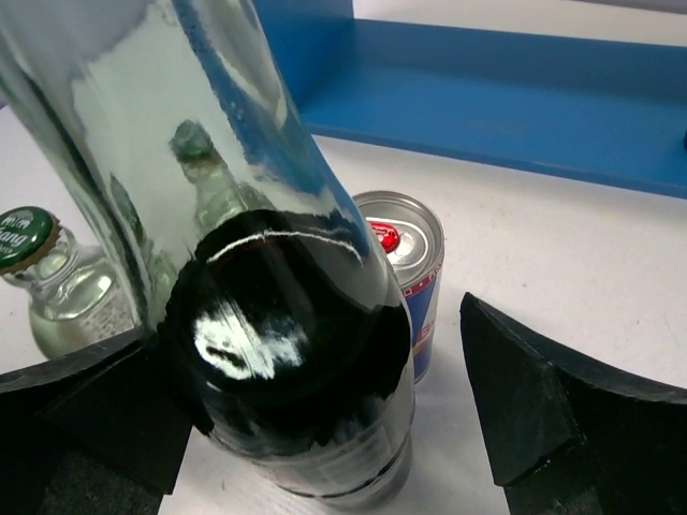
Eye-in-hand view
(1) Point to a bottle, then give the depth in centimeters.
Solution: (x=289, y=354), 7.8 cm
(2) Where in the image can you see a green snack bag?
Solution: There isn't a green snack bag in this view.
